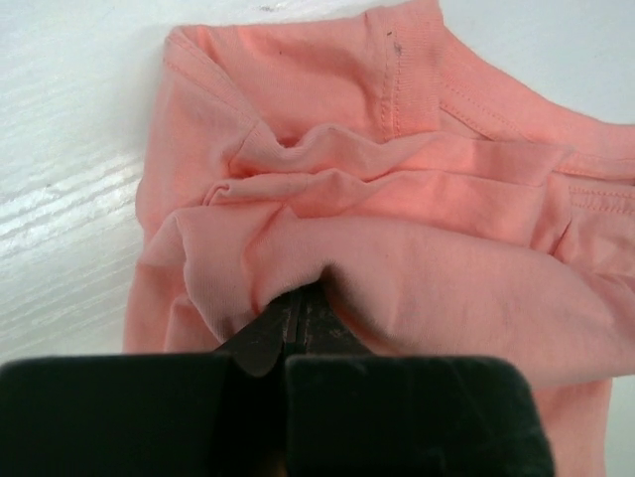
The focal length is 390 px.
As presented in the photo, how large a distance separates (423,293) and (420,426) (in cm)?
11.5

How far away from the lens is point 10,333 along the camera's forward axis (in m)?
0.13

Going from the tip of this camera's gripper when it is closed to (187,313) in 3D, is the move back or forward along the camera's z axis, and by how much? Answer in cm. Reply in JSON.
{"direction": "back", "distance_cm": 1.9}

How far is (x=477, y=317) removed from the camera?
147 mm

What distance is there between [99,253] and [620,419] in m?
0.30

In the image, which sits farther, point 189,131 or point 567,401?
point 567,401

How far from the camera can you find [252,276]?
0.418ft

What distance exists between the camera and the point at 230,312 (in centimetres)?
12.4

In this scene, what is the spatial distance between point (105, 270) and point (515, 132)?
0.569 ft

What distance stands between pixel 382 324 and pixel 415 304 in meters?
0.01

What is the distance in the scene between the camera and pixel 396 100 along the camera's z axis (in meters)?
0.15

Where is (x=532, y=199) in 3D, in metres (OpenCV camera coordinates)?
(0.092, -0.019, 0.167)

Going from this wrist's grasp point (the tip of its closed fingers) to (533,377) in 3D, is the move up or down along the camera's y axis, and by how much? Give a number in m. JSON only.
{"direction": "down", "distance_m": 0.037}

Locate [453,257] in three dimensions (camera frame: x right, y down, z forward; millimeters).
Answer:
(51, 5, 148)

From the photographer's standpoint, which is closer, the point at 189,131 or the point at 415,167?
the point at 189,131

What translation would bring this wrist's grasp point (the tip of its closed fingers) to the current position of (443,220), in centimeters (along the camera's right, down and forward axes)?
(5.6, -2.6, 0.9)

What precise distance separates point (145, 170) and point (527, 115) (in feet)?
0.52

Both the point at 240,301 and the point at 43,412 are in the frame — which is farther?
the point at 240,301

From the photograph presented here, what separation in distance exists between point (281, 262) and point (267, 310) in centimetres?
2.1

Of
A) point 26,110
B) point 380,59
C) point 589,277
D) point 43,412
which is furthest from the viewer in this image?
point 589,277

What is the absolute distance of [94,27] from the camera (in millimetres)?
120

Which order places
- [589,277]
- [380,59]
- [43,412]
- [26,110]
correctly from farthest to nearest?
[589,277] > [380,59] > [26,110] > [43,412]

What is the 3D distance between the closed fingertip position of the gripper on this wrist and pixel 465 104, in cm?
9.9

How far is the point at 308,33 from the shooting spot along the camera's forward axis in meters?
0.13

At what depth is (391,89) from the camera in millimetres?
145

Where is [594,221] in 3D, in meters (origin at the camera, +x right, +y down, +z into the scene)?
(0.132, -0.011, 0.184)

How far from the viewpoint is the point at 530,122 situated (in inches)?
6.73
